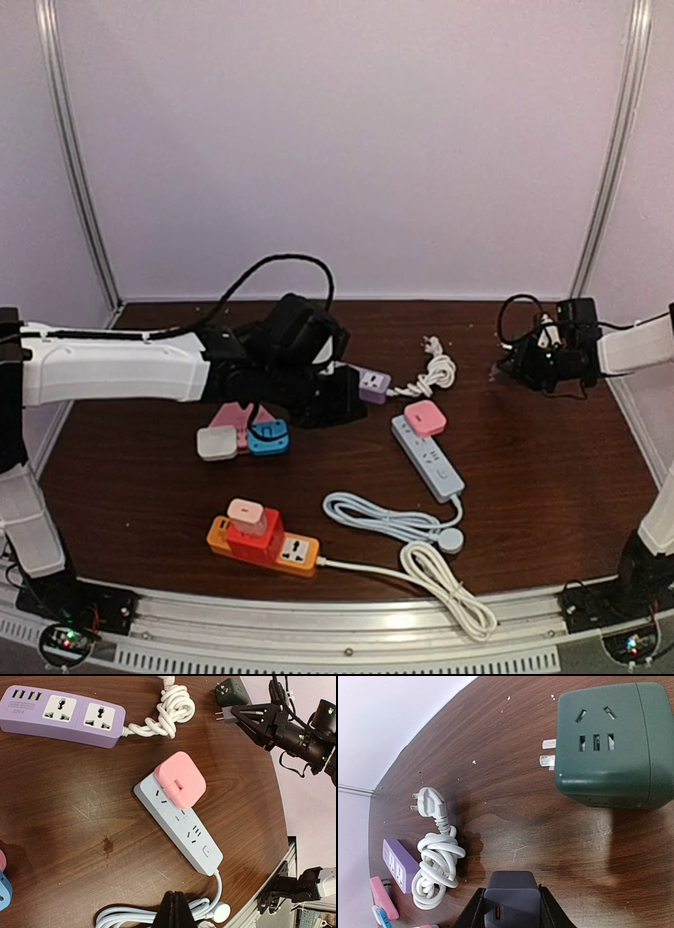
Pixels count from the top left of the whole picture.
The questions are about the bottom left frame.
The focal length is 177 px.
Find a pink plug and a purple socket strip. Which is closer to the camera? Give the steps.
Pink plug: at (179, 779), depth ≈ 21.4 cm
Purple socket strip: at (63, 715), depth ≈ 15.4 cm
Compare the depths: 15.4 < 21.4
Closer to the camera: purple socket strip
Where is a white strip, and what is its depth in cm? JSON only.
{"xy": [189, 839], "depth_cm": 23.4}
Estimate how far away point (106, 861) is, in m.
0.196
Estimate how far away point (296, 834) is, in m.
0.536
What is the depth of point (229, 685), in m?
0.317
